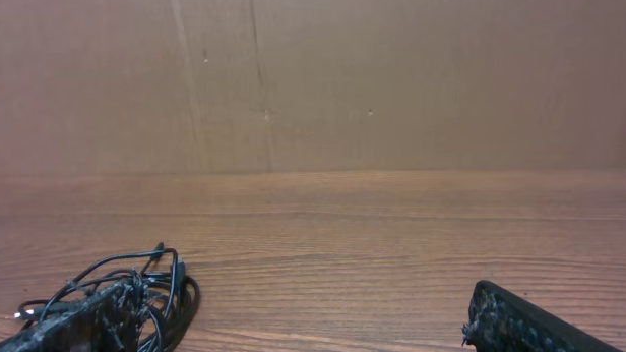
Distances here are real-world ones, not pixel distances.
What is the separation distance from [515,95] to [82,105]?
0.81 m

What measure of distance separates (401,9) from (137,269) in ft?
1.77

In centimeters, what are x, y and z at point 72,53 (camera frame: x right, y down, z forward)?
(-45.7, -23.3, 61.8)

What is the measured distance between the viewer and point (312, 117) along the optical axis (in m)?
0.61

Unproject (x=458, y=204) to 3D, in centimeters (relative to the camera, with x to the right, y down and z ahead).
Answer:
(21.9, 4.4, 49.5)

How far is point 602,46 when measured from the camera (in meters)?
0.51

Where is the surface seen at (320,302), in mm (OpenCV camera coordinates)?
(8, 131, 341)

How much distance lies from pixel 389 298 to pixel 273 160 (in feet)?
1.26

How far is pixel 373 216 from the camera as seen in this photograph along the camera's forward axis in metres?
0.48

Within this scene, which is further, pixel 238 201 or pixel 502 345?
pixel 238 201

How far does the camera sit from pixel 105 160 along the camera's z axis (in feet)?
2.30

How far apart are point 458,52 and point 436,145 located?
16.1 centimetres

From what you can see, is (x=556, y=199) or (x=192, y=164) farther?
(x=192, y=164)

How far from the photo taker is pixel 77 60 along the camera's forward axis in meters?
0.62

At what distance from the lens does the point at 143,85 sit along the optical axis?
0.63 m

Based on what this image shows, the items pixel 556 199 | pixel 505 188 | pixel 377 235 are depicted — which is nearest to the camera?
pixel 377 235

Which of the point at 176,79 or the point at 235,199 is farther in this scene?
the point at 176,79

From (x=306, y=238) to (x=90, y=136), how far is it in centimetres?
54.2

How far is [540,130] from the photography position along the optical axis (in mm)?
567

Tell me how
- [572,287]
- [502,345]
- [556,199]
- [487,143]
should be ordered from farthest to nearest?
[487,143]
[556,199]
[572,287]
[502,345]

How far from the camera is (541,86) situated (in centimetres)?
54.0

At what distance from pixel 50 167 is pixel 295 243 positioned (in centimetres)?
64.4

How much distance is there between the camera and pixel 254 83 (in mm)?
599
